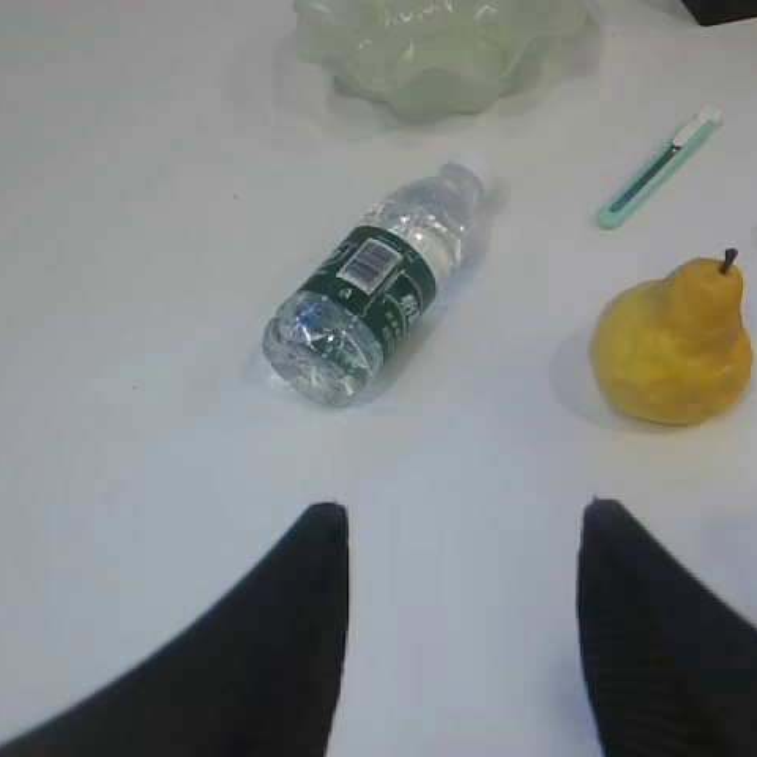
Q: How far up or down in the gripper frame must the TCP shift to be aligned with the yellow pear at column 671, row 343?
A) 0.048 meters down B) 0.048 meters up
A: A) 0.048 meters down
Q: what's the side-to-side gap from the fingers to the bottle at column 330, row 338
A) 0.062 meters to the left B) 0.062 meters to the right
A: A) 0.062 meters to the left
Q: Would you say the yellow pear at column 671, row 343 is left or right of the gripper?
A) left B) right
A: B) right
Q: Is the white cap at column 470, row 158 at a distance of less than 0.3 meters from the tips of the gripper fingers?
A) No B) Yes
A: A) No
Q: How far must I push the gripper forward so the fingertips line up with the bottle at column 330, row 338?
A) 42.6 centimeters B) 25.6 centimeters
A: B) 25.6 centimeters
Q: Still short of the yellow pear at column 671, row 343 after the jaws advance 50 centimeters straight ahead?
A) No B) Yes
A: A) No
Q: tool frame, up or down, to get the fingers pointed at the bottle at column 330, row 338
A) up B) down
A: B) down
